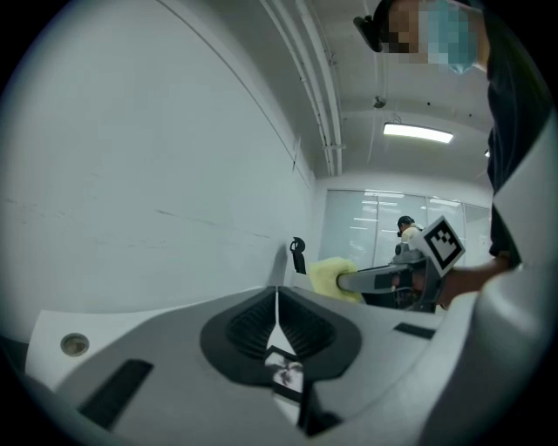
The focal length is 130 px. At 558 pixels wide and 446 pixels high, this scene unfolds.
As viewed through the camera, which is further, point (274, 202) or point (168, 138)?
point (274, 202)

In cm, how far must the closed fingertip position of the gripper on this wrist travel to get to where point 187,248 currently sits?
69.6

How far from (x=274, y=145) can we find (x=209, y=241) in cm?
113.3

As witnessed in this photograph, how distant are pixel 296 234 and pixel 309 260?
35.63 inches

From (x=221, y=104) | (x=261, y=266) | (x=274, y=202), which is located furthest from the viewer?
(x=274, y=202)

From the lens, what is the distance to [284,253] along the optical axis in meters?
1.73

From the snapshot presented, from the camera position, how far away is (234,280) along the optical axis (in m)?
0.93

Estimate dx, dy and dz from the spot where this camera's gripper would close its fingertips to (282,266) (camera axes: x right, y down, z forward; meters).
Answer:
(0.041, 0.542, 1.582)

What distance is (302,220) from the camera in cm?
225.1

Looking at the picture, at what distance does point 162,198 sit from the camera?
47.4 cm

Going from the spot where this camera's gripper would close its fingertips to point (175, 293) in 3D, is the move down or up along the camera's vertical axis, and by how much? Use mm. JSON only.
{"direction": "down", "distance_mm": 319}

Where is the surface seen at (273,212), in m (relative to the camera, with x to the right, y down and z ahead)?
(-0.053, -0.108, 1.364)

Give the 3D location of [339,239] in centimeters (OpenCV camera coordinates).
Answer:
(125.1, 34.4, 253.1)

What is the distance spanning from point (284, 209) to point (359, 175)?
7.218ft

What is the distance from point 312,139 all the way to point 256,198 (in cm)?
241.0

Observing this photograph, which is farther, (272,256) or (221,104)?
(272,256)

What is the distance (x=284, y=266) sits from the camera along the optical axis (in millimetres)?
1776

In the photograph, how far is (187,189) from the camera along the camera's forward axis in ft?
1.91

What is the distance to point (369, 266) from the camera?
2191mm

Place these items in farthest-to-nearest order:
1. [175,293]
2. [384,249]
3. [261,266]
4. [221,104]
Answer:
[384,249], [261,266], [221,104], [175,293]

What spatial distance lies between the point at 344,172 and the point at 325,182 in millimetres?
509

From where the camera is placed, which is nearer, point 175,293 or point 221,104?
point 175,293

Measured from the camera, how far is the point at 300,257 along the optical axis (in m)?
1.39

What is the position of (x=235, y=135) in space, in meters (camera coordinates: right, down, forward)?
(-0.300, -0.617, 0.807)

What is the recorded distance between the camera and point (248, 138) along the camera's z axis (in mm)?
924

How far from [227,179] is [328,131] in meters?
1.79

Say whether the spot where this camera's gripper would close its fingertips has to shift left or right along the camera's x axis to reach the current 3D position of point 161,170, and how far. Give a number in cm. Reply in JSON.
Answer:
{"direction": "left", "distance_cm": 53.0}
